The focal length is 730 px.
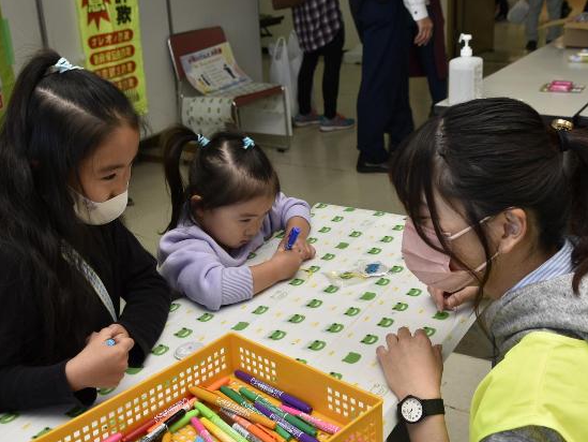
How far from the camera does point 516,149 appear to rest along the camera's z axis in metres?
0.99

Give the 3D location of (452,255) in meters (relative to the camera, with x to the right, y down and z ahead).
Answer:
(0.23, 0.05, 1.07)

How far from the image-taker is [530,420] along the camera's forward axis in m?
0.83

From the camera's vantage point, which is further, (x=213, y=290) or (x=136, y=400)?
(x=213, y=290)

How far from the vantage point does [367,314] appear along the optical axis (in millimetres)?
1356

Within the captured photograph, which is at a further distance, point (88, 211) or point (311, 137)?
point (311, 137)

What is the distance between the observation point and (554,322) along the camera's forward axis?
3.09 ft

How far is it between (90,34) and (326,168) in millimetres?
1537

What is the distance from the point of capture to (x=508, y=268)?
1062 mm

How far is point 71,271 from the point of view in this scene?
3.98 ft

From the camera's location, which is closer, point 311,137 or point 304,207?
point 304,207

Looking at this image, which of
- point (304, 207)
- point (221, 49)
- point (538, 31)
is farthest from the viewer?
point (538, 31)

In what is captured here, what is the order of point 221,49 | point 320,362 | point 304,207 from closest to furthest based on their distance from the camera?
point 320,362 → point 304,207 → point 221,49

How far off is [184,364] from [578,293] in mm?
576

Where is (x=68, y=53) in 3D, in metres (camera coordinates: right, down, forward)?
(-1.18, -0.88, 3.81)

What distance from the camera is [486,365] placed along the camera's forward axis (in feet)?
7.87

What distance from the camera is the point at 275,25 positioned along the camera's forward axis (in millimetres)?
7708

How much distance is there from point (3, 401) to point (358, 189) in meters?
3.05

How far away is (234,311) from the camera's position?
1.40m

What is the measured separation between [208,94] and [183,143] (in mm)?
2830

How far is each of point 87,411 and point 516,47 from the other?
24.2 ft

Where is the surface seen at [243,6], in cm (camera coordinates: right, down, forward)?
(-34, -146, 499)

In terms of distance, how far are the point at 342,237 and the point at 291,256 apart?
23 cm
